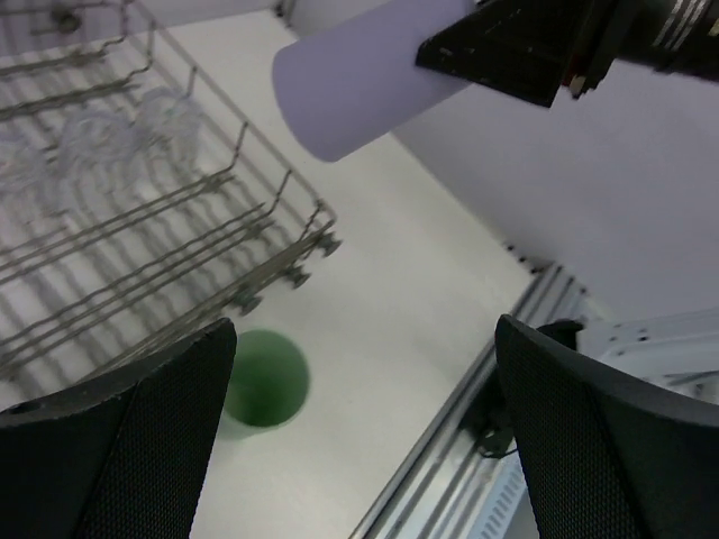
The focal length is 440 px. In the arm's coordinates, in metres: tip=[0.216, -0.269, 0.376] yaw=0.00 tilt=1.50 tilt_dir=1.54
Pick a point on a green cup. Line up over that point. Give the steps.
Green cup: at (267, 387)
Spot straight below the gripper: (208, 487)
Offset right in the picture ≈ 0.031 m
Offset up in the picture ≈ 0.080 m
Picture right, in the arm's axes = (cos(yaw), sin(yaw)) = (cos(0.00), sin(0.00)) = (1.000, 0.000)
Picture up, in the arm's axes = (-sin(yaw), cos(yaw)) = (0.000, 1.000)
Move = offset right × picture right + offset up × picture up = 0.031 × (1.000, 0.000) + 0.080 × (0.000, 1.000) = (0.031, 0.080) m
Goal = tip + move = (0.216, -0.269) + (0.031, 0.080) = (0.247, -0.189) m
Distance to move = √(0.031² + 0.080²) = 0.086 m
Lined up before moving (within 0.02 m)? 0.086 ≥ 0.02, so no
